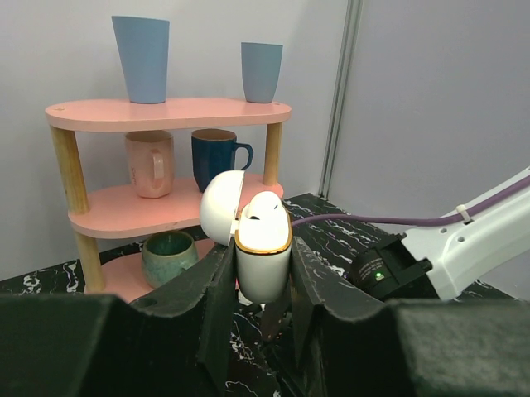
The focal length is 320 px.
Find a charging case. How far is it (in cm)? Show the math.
Location: (263, 237)
Edge pixels: (217, 175), (285, 285)
Size in the image = √((285 − 217)² + (285 − 175)²) = 129 px
Actual size ≈ 5.3 cm
Depth = focal length × actual size ÷ size in the image = 320 × 5.3 ÷ 129 = 13.1 cm
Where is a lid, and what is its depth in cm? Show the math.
Location: (221, 196)
Edge pixels: (211, 238), (227, 171)
Size in the image = √((227 − 211)² + (238 − 171)²) = 69 px
Actual size ≈ 2.9 cm
Depth = focal length × actual size ÷ size in the image = 320 × 2.9 ÷ 69 = 13.4 cm
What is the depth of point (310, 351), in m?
0.073
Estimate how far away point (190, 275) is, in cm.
9.5
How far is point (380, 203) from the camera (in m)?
0.999
